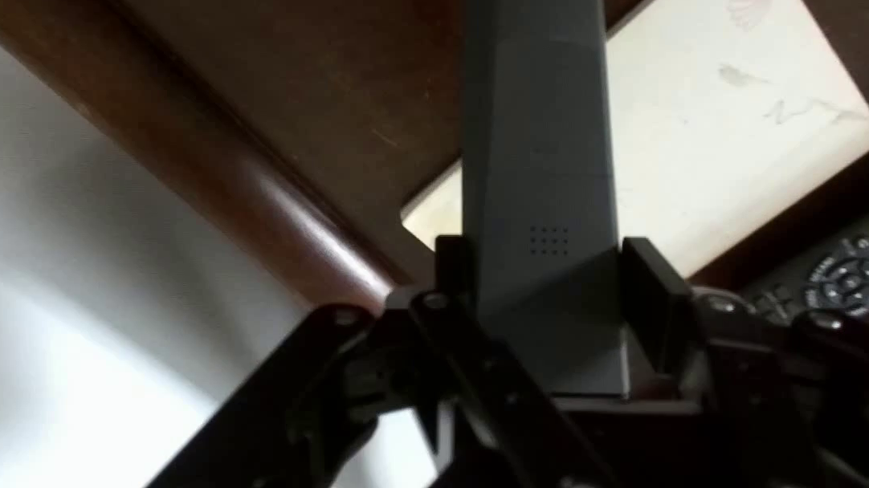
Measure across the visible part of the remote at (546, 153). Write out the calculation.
Actual size ≈ 4.2 cm
Edge pixels: (462, 159), (611, 149)
Size in the image = √((611 - 462)² + (159 - 149)²) = 149 px
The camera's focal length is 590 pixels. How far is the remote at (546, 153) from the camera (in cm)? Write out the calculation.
Depth = focal length × actual size / size in the image = 590 × 4.2 / 149 = 16.6 cm
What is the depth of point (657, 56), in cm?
25.3
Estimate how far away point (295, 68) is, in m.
0.262
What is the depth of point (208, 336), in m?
0.365
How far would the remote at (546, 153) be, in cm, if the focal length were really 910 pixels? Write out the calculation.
Depth = focal length × actual size / size in the image = 910 × 4.2 / 149 = 25.7 cm
